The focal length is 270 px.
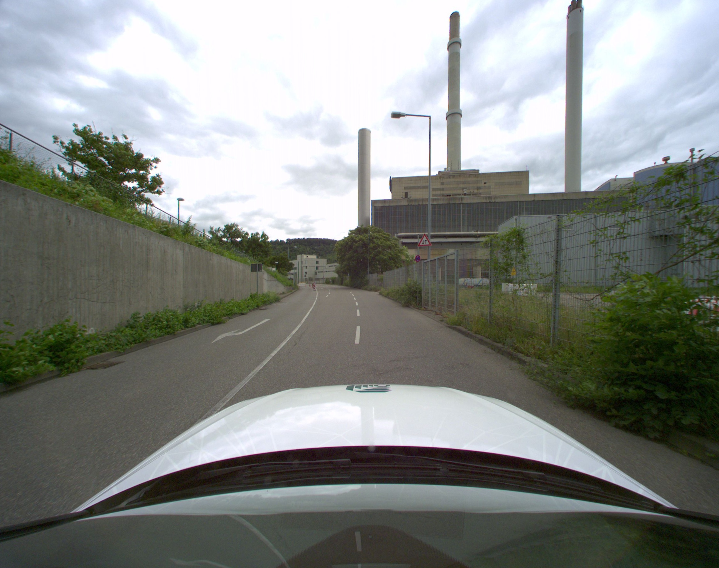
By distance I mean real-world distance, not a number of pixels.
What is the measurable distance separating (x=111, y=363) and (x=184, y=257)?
6.83 meters

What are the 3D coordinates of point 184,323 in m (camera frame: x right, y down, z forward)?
(-6.09, 1.38, 9.10)

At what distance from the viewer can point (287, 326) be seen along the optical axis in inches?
381

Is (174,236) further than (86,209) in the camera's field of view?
Yes

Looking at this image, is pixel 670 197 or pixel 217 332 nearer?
pixel 670 197

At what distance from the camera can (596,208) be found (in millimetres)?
4051

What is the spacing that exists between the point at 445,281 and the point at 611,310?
27.5ft

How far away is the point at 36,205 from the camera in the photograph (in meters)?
5.74

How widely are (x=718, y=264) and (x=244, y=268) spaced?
20.9 metres

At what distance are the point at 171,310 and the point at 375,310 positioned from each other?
9.13 m

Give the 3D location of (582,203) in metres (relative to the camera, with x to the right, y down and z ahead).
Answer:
(3.53, -1.26, 4.36)

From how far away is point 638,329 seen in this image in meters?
3.32

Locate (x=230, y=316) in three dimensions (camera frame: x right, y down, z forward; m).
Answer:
(-6.26, 1.56, 12.57)

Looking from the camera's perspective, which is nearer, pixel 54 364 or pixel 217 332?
pixel 54 364

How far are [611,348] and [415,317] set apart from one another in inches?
342

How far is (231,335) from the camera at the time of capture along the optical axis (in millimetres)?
8243

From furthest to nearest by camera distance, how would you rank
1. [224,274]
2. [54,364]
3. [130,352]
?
[224,274]
[130,352]
[54,364]

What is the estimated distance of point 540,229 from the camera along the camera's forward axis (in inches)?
217

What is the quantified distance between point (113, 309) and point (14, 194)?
343cm

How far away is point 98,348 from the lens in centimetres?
572

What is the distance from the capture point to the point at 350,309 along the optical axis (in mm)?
15370

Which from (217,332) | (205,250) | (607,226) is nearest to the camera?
(607,226)

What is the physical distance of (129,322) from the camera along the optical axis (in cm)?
824
